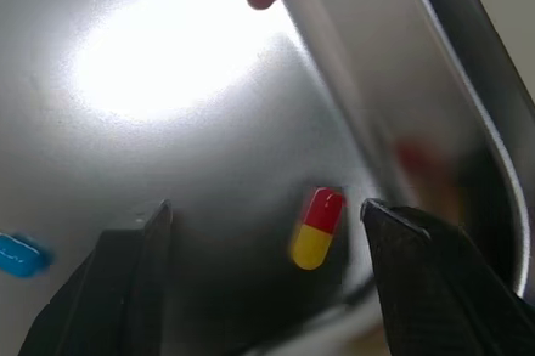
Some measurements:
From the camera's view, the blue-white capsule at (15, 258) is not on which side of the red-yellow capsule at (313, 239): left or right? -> right
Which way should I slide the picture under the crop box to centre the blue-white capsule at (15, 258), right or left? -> right
